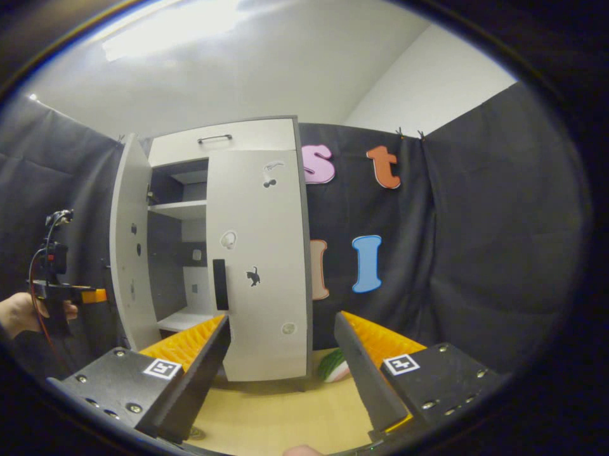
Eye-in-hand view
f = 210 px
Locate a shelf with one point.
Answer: (181, 209)
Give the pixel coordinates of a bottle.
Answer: I don't see any bottle in this image.
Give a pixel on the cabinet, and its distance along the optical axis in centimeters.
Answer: (218, 135), 55.9 cm
